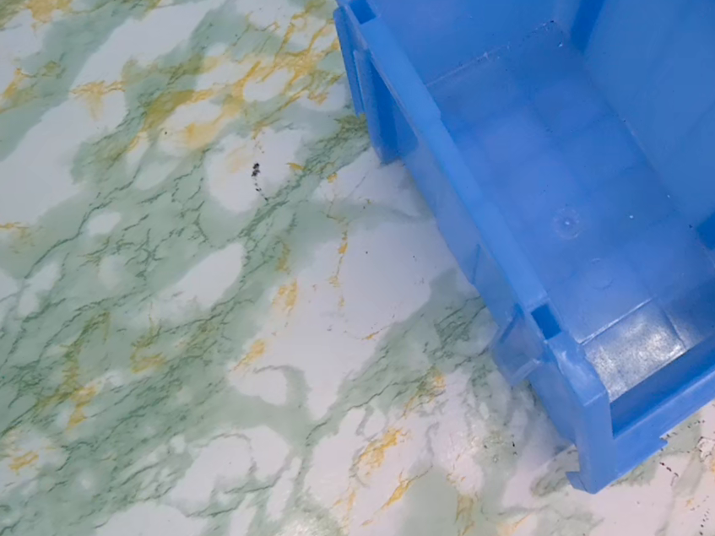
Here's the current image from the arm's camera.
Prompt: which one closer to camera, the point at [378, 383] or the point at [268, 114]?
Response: point at [378, 383]

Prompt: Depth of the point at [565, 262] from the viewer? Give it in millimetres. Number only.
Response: 308

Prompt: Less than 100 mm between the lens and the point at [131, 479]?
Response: no

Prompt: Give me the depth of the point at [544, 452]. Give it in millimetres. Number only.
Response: 285

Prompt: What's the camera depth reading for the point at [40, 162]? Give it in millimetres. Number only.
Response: 353

